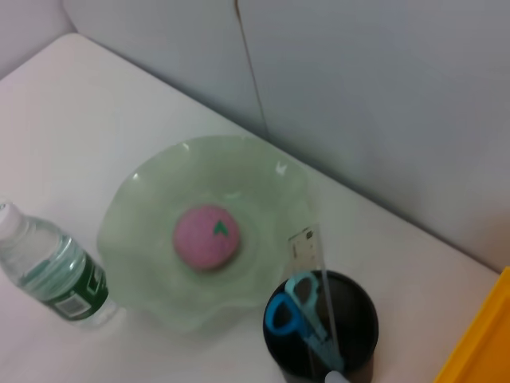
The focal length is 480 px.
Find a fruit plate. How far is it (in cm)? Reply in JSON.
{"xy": [236, 173], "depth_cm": 53.9}
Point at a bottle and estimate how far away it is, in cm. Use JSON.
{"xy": [43, 261], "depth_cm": 40.1}
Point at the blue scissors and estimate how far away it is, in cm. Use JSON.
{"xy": [311, 329], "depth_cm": 37.4}
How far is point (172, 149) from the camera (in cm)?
53.4
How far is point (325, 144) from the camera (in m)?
0.522
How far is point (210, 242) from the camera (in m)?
0.465
